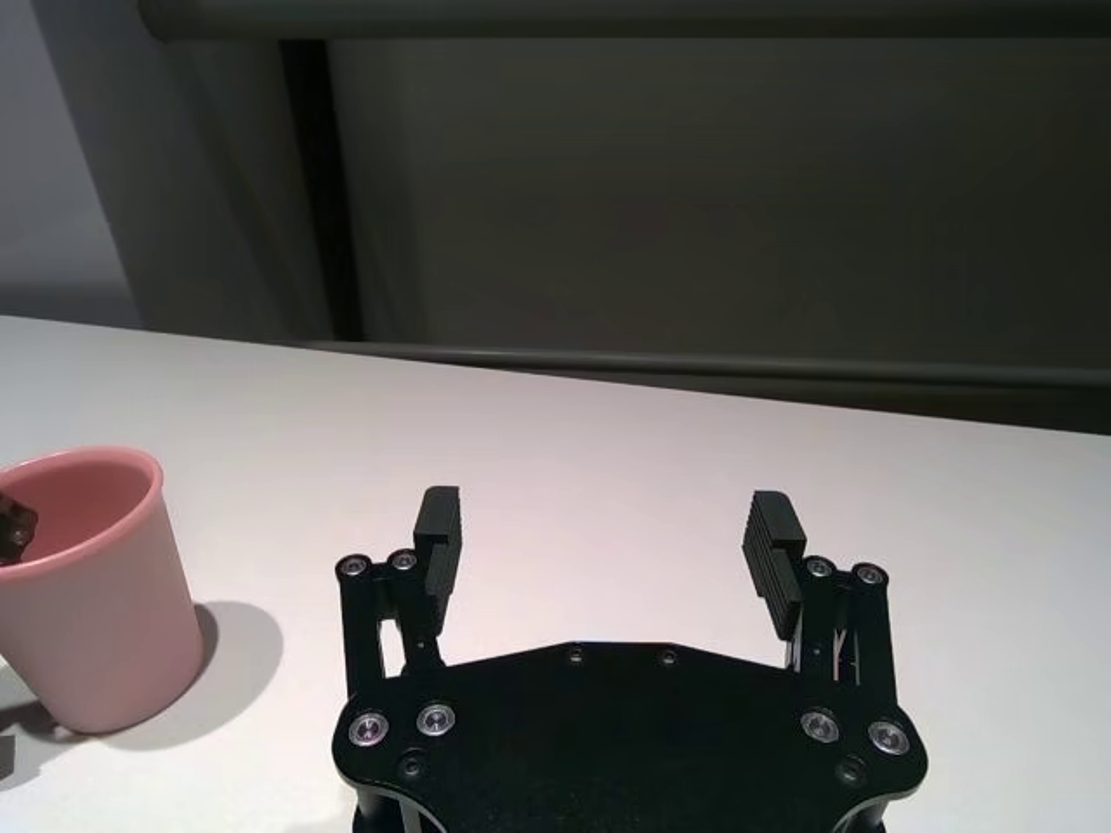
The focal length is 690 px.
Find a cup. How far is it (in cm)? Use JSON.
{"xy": [98, 620], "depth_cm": 21.3}
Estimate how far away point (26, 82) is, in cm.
51.9
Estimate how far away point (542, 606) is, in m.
0.290
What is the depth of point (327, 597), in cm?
29.5
